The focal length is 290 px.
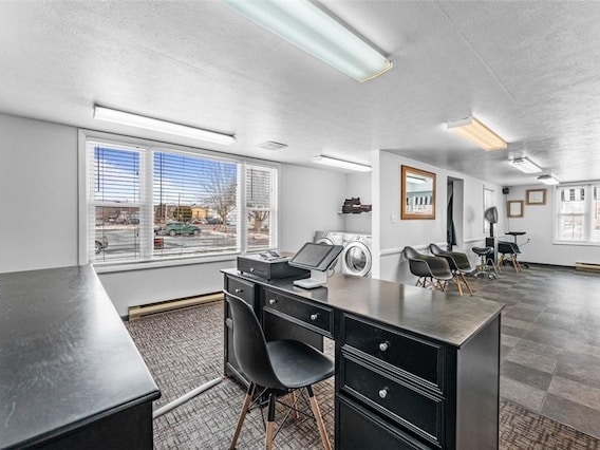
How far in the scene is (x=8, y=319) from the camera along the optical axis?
1.33m

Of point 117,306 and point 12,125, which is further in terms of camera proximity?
point 117,306

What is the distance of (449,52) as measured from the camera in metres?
1.76

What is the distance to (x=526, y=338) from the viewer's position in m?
3.16

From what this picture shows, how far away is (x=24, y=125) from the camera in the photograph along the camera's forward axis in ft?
10.7

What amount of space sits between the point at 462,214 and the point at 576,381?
4.77 m

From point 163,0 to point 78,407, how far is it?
166 centimetres

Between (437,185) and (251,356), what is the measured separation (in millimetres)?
5392

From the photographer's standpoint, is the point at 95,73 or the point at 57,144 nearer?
the point at 95,73

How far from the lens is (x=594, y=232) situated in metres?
7.16

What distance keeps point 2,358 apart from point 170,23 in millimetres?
1646

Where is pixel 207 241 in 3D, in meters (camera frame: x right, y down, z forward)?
(-1.47, 0.26, 4.72)

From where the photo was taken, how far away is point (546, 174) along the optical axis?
20.6 ft

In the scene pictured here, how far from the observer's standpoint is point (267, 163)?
534cm

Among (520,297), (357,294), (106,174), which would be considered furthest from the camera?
(520,297)

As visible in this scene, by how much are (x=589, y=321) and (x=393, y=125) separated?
3.69 meters

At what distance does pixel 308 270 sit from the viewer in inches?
87.5

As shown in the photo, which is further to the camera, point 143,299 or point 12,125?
point 143,299

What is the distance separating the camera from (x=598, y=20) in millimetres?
1412

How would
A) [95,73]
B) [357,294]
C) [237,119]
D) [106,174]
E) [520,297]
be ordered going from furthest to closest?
[520,297], [106,174], [237,119], [95,73], [357,294]

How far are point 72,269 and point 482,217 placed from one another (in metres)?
8.34

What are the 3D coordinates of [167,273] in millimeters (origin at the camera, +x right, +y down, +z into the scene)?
(-1895, 692, 4264)

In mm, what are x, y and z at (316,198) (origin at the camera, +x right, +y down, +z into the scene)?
(371, -585, 6267)
